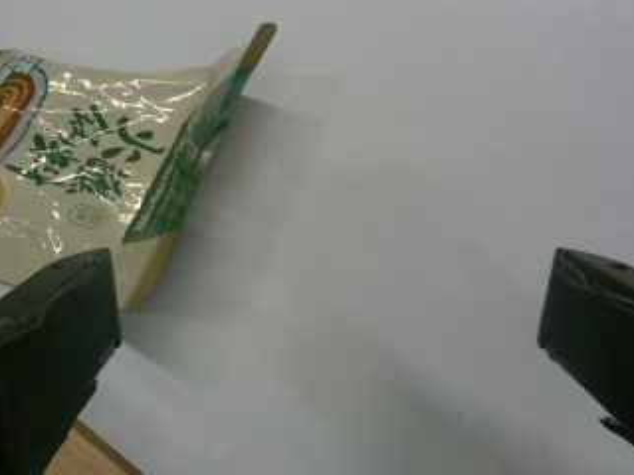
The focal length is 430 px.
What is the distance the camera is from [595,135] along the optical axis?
19.1cm

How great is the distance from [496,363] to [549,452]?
0.028m

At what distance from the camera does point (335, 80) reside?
8.61 inches

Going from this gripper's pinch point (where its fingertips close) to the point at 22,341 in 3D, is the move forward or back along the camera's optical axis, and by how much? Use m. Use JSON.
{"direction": "back", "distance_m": 0.055}

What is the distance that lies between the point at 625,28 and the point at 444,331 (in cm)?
19.3

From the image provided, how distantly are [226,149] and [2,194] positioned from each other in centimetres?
9.7

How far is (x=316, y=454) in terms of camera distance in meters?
0.133

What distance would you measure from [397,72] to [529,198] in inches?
3.60

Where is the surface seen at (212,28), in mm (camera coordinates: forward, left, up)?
(249, 61, 123)

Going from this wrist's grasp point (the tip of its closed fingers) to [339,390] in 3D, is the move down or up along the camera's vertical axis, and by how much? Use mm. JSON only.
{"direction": "down", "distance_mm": 44}

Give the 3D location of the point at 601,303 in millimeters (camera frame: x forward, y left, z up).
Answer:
(76, -48, -11)

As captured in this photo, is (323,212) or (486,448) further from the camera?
(323,212)

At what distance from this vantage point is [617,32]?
0.738ft

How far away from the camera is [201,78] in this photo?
0.697ft

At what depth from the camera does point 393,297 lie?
15.8 centimetres

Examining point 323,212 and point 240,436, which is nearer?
point 240,436

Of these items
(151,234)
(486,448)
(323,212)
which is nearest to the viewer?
(486,448)

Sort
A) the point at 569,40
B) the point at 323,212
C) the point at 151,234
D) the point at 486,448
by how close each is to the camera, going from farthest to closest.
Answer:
the point at 569,40
the point at 323,212
the point at 151,234
the point at 486,448

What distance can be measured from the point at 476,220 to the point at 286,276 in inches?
3.05

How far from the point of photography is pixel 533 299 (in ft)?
0.509

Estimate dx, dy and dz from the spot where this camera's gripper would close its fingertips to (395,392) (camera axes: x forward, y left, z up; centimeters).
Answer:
(2.8, -2.3, -4.4)

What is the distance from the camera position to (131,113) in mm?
199

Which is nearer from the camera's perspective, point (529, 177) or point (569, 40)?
point (529, 177)

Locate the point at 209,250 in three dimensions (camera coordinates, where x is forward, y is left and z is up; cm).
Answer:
(17.1, 4.4, -0.5)

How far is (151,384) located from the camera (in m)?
0.144

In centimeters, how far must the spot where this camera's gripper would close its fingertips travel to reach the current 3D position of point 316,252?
5.6

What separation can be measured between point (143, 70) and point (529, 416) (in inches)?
9.42
